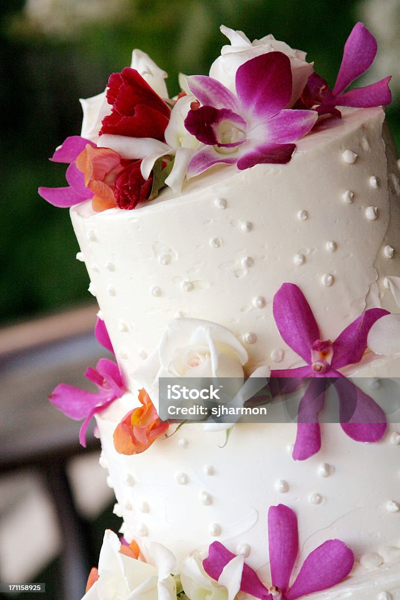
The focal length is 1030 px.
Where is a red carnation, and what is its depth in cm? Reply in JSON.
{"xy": [134, 107], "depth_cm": 46.4}
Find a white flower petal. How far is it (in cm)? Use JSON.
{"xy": [132, 146], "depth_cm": 46.5}
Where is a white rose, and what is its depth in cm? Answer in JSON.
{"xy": [193, 354], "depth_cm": 43.6}
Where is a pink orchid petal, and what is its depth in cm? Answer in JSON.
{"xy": [281, 544], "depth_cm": 44.9}
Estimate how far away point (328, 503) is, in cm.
45.0
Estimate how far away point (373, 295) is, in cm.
45.6
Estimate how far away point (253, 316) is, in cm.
45.0
